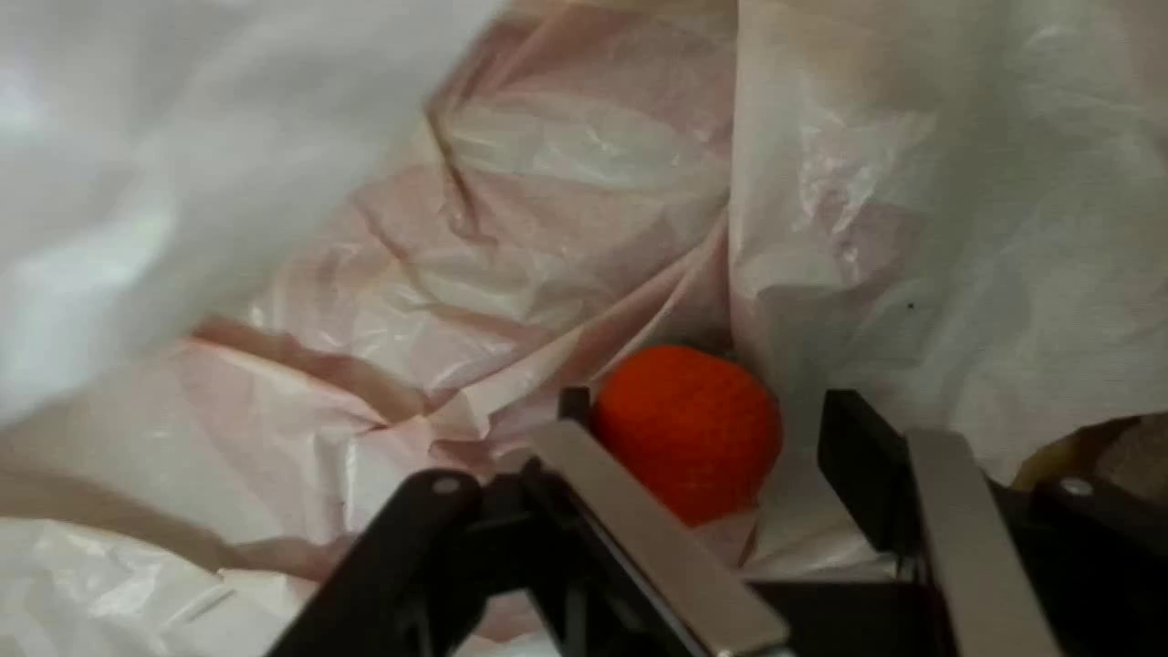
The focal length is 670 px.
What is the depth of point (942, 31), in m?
0.149
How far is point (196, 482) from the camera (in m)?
0.191
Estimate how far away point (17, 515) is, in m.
0.193
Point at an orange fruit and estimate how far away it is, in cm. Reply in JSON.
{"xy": [688, 430], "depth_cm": 14.0}
